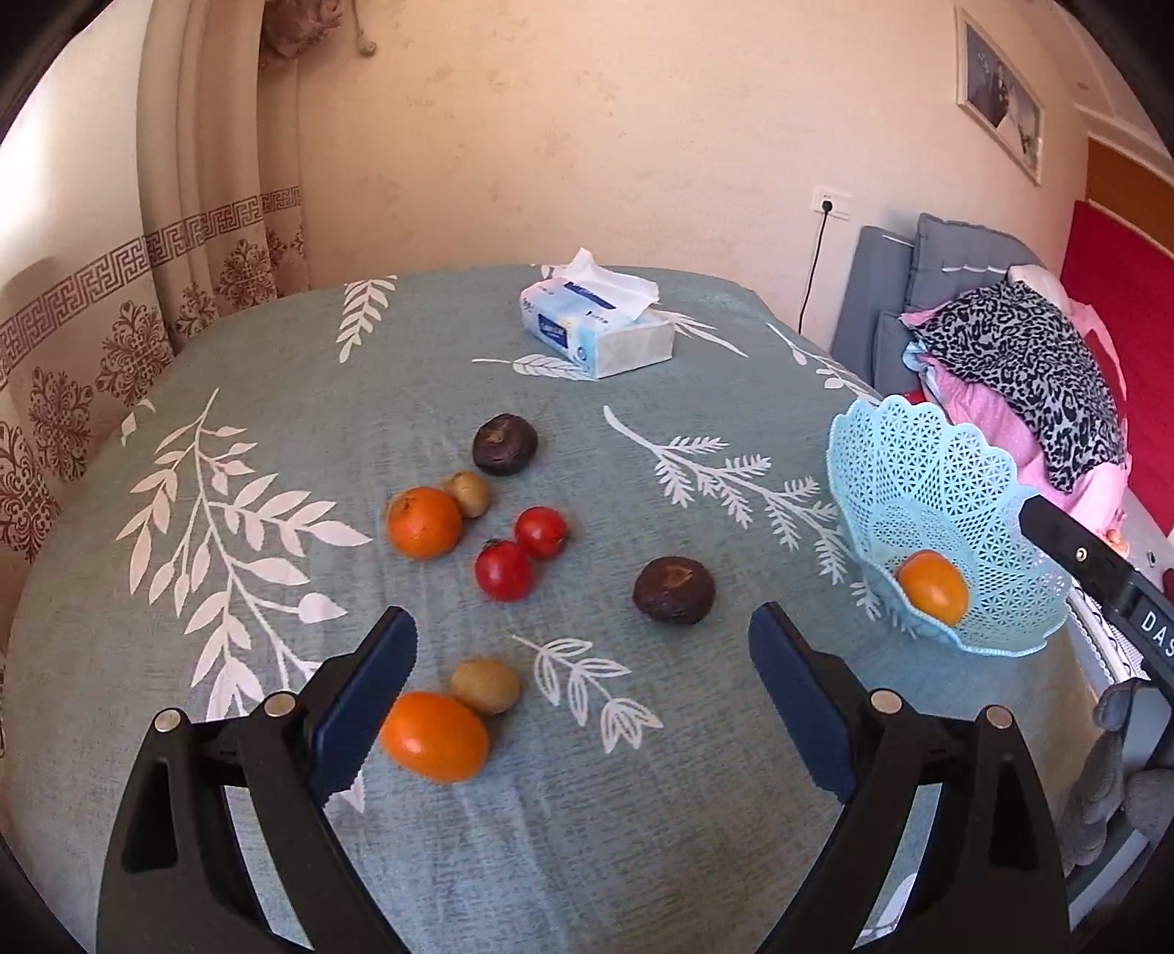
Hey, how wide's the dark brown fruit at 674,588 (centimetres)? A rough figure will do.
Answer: Just about 4 centimetres.
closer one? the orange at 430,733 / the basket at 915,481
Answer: Going with the orange.
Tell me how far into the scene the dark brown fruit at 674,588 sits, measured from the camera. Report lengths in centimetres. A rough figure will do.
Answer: Roughly 20 centimetres from the viewpoint.
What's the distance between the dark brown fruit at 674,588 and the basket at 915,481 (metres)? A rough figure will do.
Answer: Somewhere around 0.24 metres.
